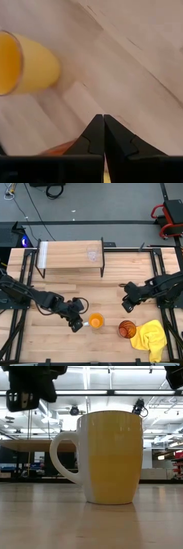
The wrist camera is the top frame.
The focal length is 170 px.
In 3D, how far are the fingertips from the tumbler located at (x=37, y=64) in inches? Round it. 6
